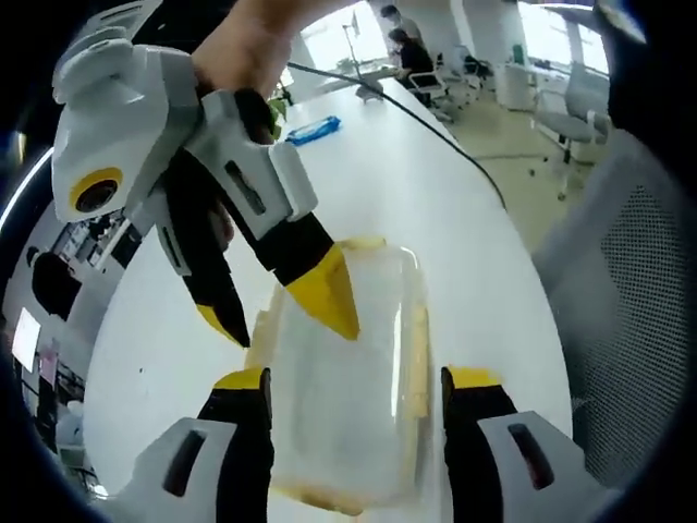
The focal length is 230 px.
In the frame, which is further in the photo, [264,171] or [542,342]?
[542,342]

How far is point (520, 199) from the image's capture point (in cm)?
127.5

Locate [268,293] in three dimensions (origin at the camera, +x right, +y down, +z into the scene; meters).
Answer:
(-0.109, 0.040, 0.274)

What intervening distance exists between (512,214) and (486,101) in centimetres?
290.2

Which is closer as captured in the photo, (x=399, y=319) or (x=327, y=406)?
(x=327, y=406)

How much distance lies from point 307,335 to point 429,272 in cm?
14.0

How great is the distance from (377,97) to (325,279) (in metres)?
0.96

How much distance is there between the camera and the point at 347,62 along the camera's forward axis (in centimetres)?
280.3

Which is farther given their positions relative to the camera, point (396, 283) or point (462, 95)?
point (462, 95)

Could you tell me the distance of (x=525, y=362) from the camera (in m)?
0.14

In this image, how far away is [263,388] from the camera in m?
0.08

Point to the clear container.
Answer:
[349, 382]

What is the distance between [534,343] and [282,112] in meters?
0.78

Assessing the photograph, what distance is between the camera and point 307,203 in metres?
0.09

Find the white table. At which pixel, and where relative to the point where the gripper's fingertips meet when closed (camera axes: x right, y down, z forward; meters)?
(436,185), offset (0.122, -0.162, 0.190)

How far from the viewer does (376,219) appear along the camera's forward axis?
0.30 m

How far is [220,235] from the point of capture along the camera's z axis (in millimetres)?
131

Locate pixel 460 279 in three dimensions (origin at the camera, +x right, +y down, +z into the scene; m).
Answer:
(0.104, 0.018, 0.214)

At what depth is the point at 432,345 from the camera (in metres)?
0.18
